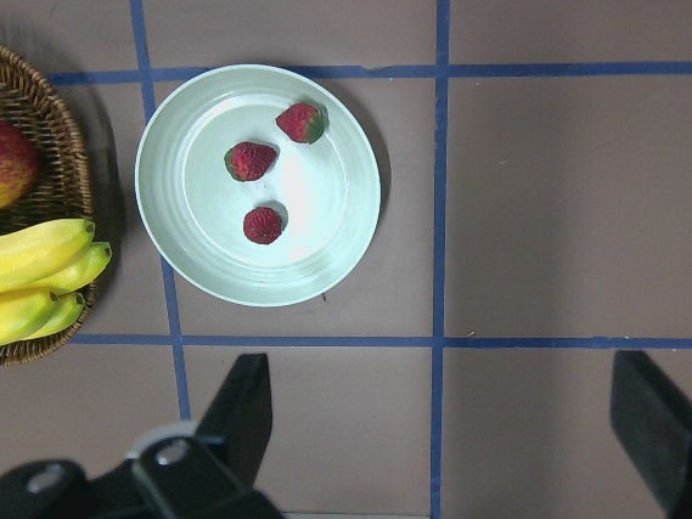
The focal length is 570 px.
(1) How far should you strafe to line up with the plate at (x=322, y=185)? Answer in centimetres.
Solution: Left: 8.1 cm.
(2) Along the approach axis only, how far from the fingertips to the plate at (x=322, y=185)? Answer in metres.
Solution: ~0.315 m.
